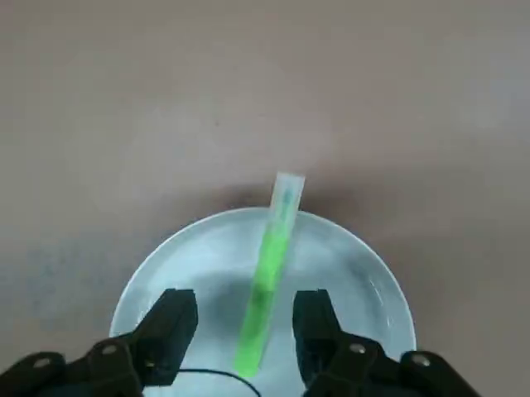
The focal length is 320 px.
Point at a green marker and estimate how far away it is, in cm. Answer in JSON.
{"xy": [290, 185], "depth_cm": 17.8}
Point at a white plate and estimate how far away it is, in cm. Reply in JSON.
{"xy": [210, 258], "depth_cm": 20.0}
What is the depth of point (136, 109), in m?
0.199
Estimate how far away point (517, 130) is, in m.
0.208
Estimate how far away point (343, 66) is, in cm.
20.2
